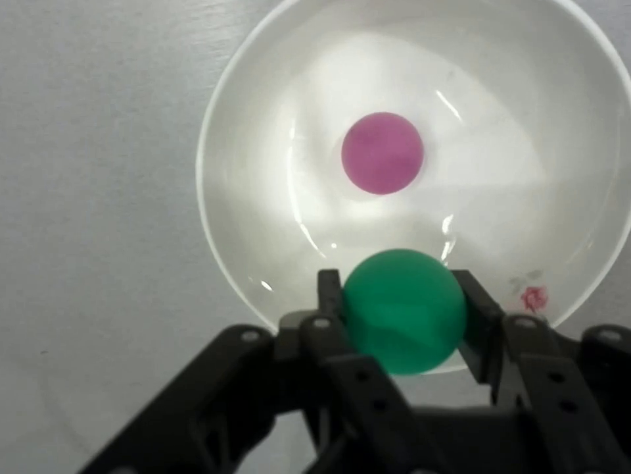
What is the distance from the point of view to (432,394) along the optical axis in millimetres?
329

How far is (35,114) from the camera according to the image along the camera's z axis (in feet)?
0.931

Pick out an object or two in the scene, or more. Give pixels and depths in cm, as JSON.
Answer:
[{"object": "pink ball", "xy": [382, 152], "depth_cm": 22.8}, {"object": "small red flower", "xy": [533, 298], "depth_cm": 22.4}, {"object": "white bowl", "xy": [491, 145], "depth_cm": 24.3}]

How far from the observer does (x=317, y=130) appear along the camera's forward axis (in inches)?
9.73

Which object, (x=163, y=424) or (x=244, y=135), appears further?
(x=244, y=135)

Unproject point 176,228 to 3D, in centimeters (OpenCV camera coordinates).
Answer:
(-8.8, -0.5, 30.3)

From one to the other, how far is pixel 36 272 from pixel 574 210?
12.95 inches

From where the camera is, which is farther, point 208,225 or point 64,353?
point 64,353

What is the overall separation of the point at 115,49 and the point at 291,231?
14.1cm

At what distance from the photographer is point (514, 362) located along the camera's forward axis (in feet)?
0.348

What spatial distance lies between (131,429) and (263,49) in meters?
0.151

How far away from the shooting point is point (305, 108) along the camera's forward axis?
9.47 inches

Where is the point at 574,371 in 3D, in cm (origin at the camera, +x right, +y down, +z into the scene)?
(5.3, 2.7, 10.0)

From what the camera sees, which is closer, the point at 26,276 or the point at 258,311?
the point at 258,311

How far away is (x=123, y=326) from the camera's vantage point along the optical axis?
0.337 meters

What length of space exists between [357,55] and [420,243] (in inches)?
4.06

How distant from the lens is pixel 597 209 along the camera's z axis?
0.205 m

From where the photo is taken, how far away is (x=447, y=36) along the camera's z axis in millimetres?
218
